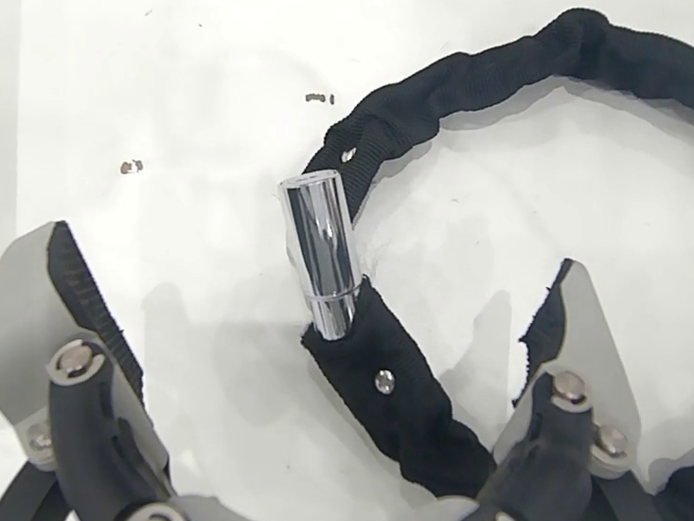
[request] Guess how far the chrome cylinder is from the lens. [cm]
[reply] 12.7
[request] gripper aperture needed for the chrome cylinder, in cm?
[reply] 1.9
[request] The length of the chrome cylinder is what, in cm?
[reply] 5.0
